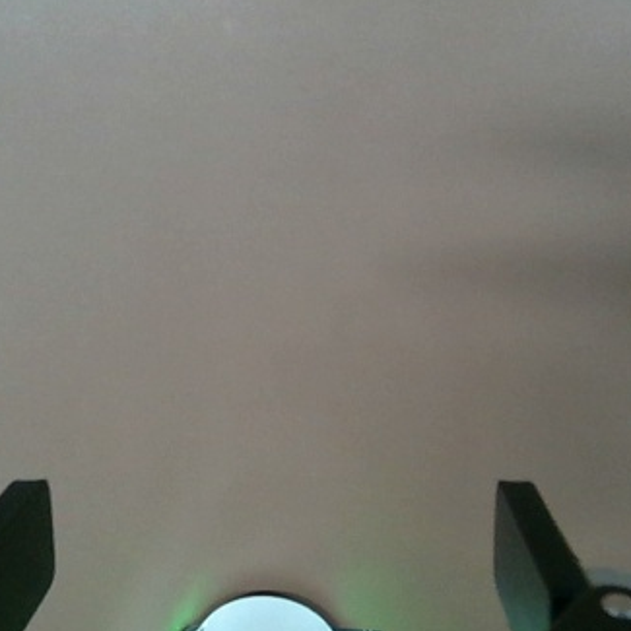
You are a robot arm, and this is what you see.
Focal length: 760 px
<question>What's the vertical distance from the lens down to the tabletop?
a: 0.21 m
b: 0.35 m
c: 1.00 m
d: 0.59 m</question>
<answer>d</answer>
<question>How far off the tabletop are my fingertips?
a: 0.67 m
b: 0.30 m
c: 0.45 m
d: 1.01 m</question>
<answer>c</answer>
